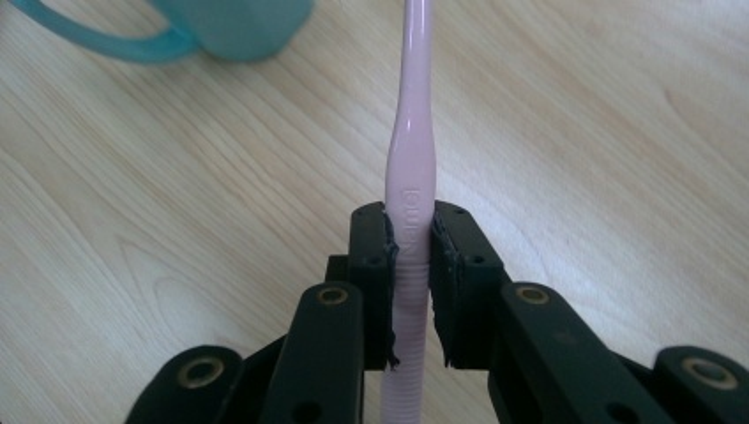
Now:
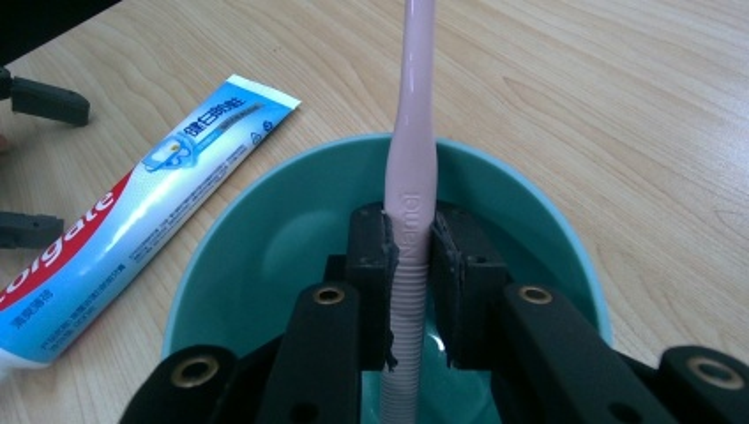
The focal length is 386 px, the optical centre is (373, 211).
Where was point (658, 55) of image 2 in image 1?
out of view
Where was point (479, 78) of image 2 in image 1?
out of view
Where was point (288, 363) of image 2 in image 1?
on the gripper
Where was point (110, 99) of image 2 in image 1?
out of view
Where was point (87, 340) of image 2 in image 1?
out of view
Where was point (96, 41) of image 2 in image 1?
out of view
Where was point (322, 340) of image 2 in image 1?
on the gripper
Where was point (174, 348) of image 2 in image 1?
on the gripper
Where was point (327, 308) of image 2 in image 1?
on the gripper
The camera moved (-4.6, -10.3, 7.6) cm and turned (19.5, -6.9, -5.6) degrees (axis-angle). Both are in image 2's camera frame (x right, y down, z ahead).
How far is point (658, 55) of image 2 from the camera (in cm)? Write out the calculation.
In image 1: out of view, so can't triangulate
Estimated depth ≈ 22.2 cm
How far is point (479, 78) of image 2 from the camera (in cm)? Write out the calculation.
In image 1: out of view, so can't triangulate
Estimated depth ≈ 23.5 cm
